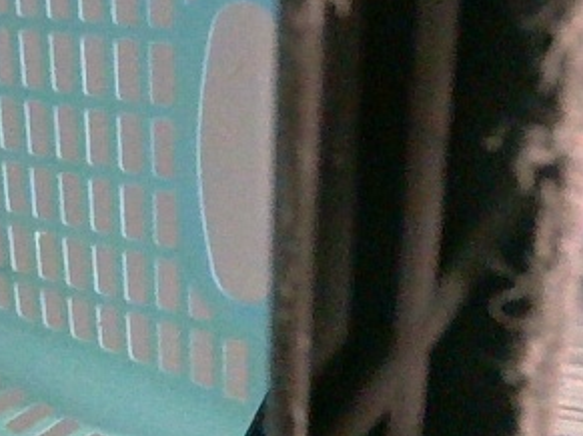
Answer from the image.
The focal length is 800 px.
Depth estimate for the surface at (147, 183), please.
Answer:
roughly 0.285 metres
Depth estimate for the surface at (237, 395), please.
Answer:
roughly 0.296 metres
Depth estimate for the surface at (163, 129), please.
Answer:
roughly 0.274 metres
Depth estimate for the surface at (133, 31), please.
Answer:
roughly 0.266 metres
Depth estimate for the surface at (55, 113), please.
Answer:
roughly 0.297 metres
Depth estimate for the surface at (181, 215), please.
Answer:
roughly 0.283 metres
